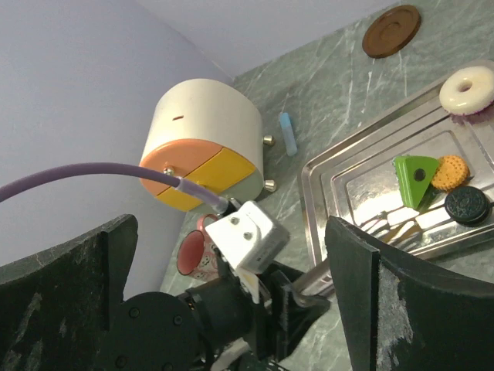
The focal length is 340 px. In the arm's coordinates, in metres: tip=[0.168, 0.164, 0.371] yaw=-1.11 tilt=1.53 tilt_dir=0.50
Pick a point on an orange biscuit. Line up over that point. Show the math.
Orange biscuit: at (450, 172)
Spot straight below the gripper: (485, 346)
Offset right in the picture ≈ 0.042 m (as if seen from straight overhead; perspective puts the point's pixel left of the landing spot)
Offset up in the picture ≈ 0.201 m
Picture right, in the arm's axes = (cos(yaw), sin(yaw)) = (cos(-1.11), sin(-1.11)) = (0.445, -0.896)
Picture up, in the arm's axes = (-sin(yaw), cos(yaw)) = (0.896, 0.445)
Move = offset right × picture right + offset up × picture up = 0.042 × (0.445, -0.896) + 0.201 × (0.896, 0.445) = (0.199, 0.052) m
Goal = tip + move = (0.168, 0.164) + (0.199, 0.052) = (0.367, 0.216) m
Distance to move = √(0.199² + 0.052²) = 0.206 m
Lined up before moving (within 0.02 m)? 0.206 ≥ 0.02, so no
